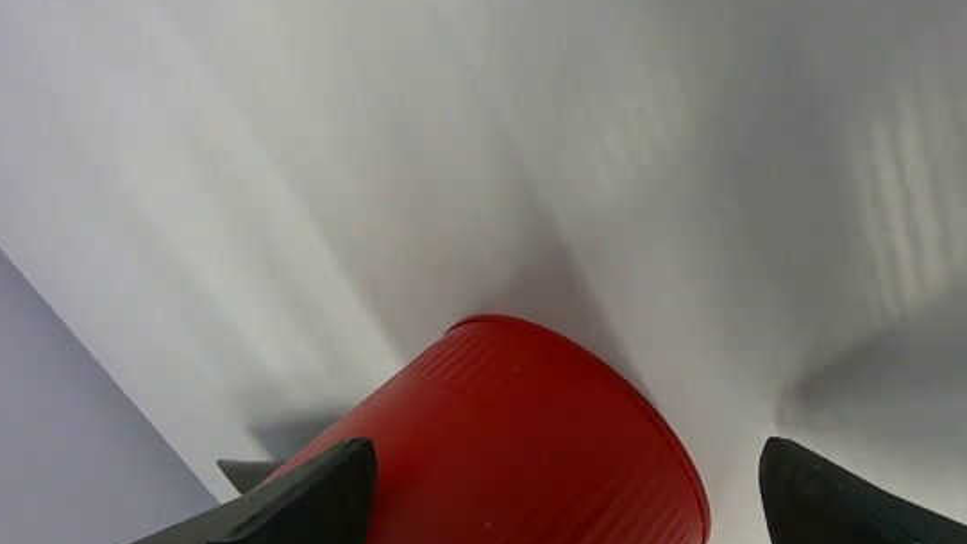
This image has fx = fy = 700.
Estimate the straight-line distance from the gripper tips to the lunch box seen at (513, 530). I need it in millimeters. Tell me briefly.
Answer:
21 millimeters away.
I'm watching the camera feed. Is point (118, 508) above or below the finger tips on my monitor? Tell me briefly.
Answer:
Point (118, 508) appears below the finger tips in the picture.
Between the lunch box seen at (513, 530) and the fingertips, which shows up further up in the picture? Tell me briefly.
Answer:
In the picture, the fingertips appear further up.
